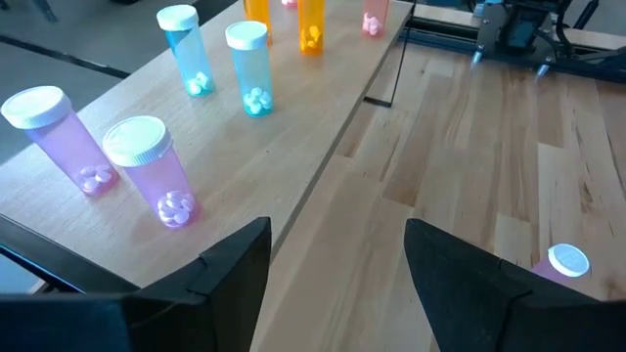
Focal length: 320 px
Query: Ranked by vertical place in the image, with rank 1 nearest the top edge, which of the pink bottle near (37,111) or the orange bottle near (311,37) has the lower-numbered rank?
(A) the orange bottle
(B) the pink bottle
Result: A
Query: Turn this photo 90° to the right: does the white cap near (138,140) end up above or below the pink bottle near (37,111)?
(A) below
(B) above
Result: A
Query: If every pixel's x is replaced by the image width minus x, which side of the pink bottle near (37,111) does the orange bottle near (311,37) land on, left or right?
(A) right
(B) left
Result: B
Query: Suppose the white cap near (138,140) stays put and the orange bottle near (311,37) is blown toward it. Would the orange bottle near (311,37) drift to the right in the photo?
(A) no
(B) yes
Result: A
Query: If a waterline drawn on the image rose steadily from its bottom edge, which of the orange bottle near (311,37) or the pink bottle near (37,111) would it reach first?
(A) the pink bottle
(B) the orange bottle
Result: A
